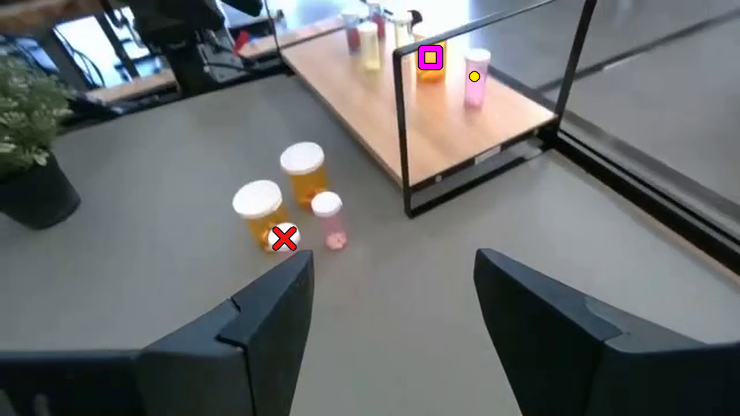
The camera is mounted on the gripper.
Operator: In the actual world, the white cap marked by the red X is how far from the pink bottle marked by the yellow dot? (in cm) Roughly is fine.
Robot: around 27 centimetres
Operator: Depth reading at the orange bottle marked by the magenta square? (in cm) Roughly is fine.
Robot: around 48 centimetres
